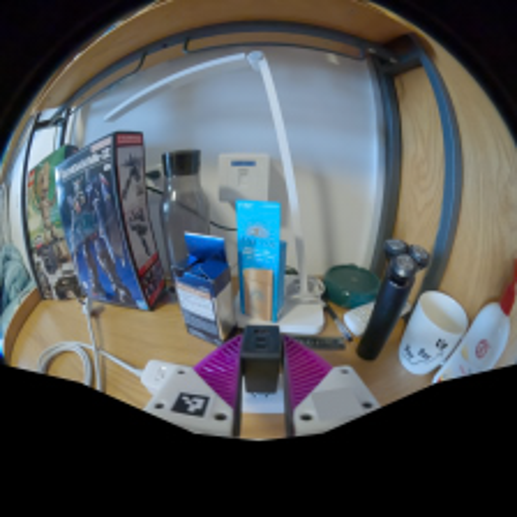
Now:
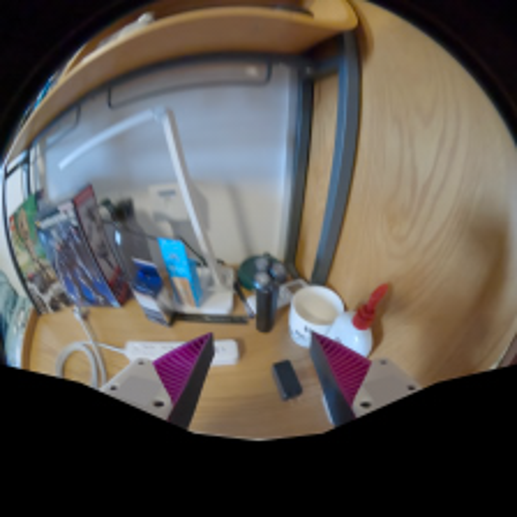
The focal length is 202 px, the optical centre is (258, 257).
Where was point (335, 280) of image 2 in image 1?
[451, 285]
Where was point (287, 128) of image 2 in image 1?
[375, 119]
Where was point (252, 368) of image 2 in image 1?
hidden
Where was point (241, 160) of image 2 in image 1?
[331, 144]
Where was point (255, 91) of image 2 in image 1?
[339, 78]
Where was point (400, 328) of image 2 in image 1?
out of view
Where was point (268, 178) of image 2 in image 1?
[360, 171]
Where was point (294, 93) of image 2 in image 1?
[377, 85]
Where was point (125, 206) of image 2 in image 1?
[192, 154]
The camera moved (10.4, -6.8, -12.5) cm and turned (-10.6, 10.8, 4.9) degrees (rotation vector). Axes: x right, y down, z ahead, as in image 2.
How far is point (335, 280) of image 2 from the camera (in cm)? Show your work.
In image 1: (451, 285)
Lens distortion: too large to triangulate
Depth ≈ 36.7 cm
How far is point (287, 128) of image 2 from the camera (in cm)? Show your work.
In image 1: (375, 119)
Lens distortion: too large to triangulate
Depth ≈ 40.3 cm
